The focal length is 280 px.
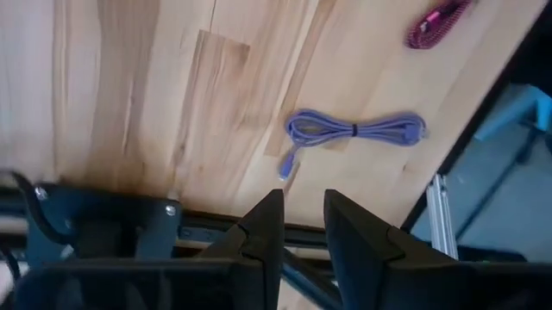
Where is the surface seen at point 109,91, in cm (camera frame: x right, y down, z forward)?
(-14.3, -5.6, 23.5)

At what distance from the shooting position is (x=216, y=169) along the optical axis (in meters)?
0.291

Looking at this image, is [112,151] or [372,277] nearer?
[372,277]

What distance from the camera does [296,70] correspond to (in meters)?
0.265

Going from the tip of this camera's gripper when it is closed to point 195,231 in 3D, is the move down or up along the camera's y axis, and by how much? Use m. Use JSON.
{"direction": "down", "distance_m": 0.059}

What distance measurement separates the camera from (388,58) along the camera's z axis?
28.1cm

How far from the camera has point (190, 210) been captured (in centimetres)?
30.5

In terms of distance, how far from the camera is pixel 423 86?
305 millimetres

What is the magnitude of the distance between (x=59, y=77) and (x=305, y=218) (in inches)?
11.19

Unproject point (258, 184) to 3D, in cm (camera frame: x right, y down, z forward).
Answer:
(-2.2, 3.0, 31.2)

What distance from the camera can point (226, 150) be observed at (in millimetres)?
284

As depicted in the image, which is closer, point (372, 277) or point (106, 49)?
point (372, 277)

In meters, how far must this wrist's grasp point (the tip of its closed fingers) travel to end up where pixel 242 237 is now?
0.046

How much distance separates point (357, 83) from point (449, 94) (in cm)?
12.1

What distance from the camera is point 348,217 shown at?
0.259ft

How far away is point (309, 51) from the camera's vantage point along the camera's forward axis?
0.260 meters

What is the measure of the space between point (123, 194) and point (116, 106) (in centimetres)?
8.4

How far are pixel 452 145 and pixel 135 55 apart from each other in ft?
1.217

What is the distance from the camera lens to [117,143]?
0.255 m

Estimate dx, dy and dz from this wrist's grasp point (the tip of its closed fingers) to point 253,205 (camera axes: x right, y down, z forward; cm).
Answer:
(-3.9, 3.6, 21.3)

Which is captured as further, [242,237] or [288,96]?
[288,96]

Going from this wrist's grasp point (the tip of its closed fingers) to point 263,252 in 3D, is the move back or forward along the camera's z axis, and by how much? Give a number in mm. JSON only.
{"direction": "back", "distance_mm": 48}

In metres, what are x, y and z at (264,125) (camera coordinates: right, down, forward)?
(-0.014, -0.032, 0.282)

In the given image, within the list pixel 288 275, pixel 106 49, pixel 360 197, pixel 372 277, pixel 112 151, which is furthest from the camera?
pixel 360 197

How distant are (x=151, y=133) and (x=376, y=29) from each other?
23.4cm

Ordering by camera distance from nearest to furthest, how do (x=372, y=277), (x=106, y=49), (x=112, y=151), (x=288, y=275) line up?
(x=372, y=277) → (x=106, y=49) → (x=112, y=151) → (x=288, y=275)

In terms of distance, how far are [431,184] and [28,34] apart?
447 millimetres
